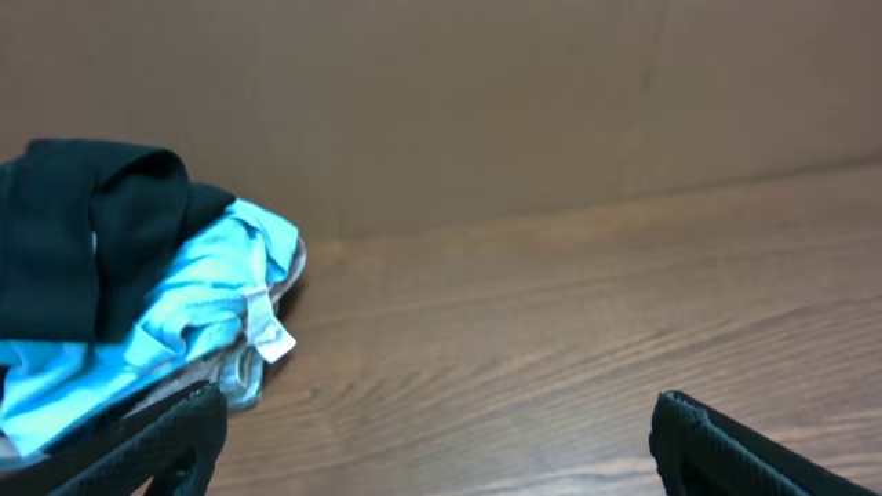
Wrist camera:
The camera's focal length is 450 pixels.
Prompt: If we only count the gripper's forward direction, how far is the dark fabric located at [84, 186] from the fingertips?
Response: roughly 0.234 m

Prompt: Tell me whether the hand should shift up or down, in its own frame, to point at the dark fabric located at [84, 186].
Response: down

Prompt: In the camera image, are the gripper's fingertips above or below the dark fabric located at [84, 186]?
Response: below

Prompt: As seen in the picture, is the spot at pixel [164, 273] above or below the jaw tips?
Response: above

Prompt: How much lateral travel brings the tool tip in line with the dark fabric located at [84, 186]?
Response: 0.257 m left

